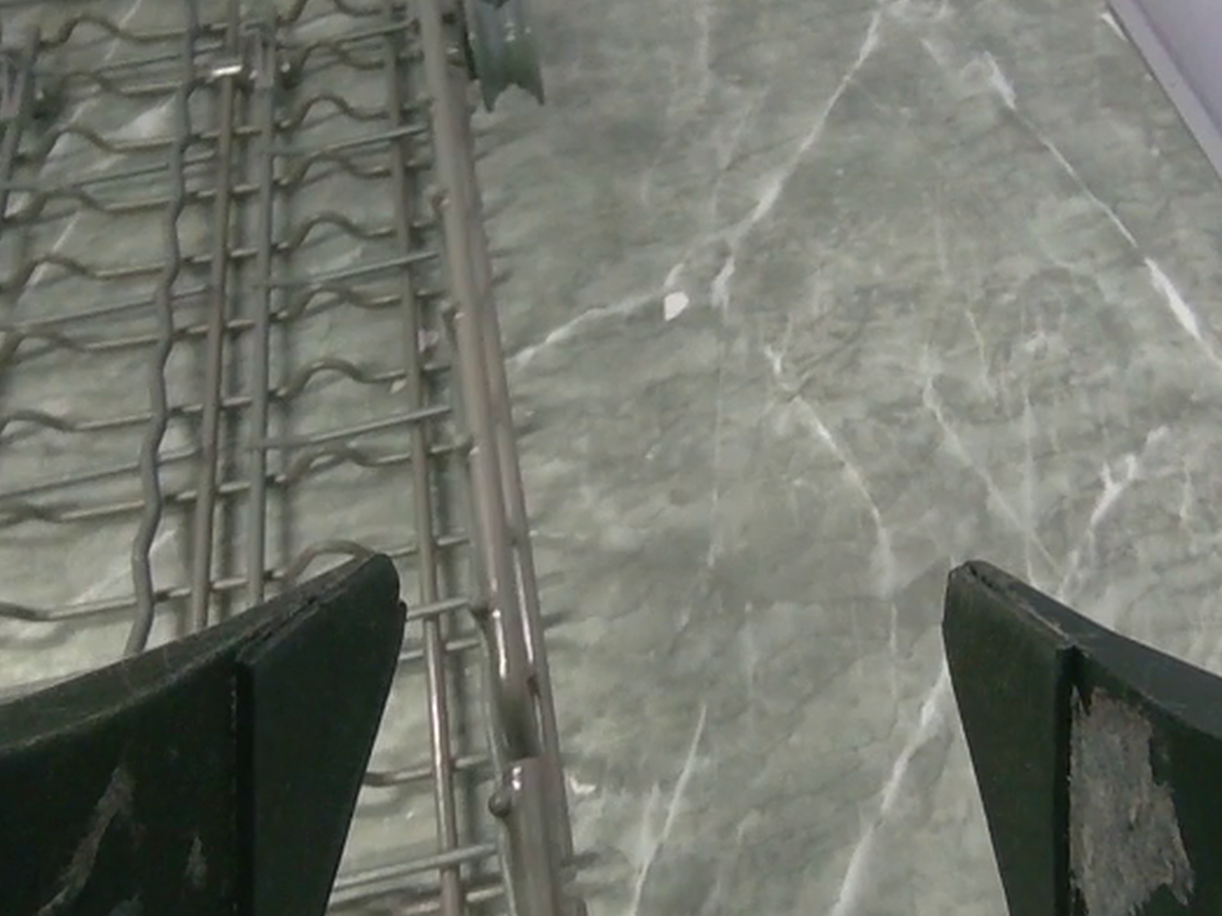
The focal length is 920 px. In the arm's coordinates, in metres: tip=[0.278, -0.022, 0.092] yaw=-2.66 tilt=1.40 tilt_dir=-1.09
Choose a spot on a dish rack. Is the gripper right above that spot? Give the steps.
Dish rack: at (225, 372)
Where the gripper would land: (695, 711)
Offset right in the image ≈ -0.140 m
Offset up in the image ≈ 0.098 m
Image right, in the arm's axes = (cos(yaw), sin(yaw)) = (cos(-2.66), sin(-2.66)) = (-0.886, -0.463)
Image up, in the arm's axes = (-sin(yaw), cos(yaw)) = (0.463, -0.886)
Move = offset right * image right + offset up * image up = -0.140 * (-0.886, -0.463) + 0.098 * (0.463, -0.886) = (0.169, -0.022) m
Goal = tip + move = (0.278, -0.022) + (0.169, -0.022) = (0.447, -0.044) m
Distance to move = sqrt(0.169^2 + (-0.022)^2) = 0.170 m
Lined up (within 0.02 m)? 0.170 >= 0.02, so no
